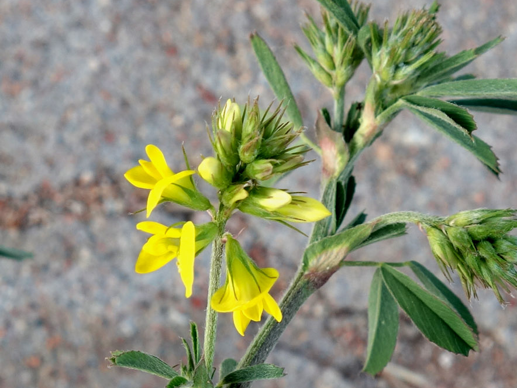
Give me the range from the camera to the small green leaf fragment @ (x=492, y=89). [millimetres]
104
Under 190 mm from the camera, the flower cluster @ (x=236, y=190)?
Yes
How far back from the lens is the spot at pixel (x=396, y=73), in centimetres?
10.3
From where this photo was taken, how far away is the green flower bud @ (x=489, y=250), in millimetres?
96
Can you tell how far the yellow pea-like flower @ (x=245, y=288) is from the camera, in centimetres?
9.6
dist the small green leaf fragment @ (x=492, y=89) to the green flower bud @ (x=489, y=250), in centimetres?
1.8
